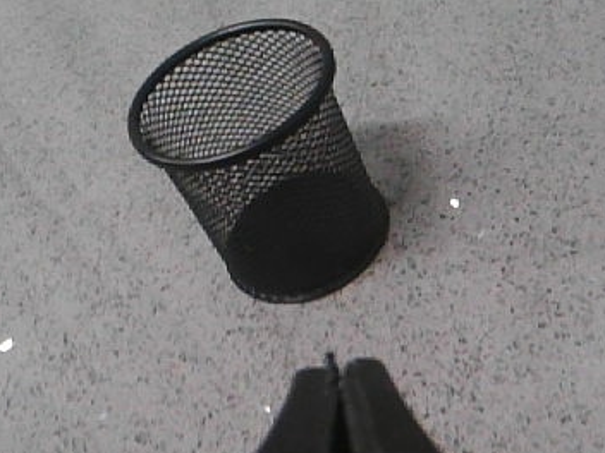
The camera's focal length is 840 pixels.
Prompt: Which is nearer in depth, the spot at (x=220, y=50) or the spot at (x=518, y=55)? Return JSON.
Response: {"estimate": "spot at (x=220, y=50)"}

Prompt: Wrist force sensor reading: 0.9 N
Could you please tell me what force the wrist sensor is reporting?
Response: 0.9 N

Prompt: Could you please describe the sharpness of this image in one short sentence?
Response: The image is a little soft and grainy, but the main shapes are clear.

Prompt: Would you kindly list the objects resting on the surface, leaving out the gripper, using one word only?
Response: Cup

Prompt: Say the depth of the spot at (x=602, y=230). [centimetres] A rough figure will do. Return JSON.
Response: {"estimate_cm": 35}

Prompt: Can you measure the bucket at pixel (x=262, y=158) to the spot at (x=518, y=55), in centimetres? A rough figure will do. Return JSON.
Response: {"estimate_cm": 19}

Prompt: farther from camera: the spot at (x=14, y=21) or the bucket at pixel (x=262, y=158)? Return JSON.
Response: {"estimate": "spot at (x=14, y=21)"}

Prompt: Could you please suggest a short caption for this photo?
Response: Empty mesh cup on speckled surface

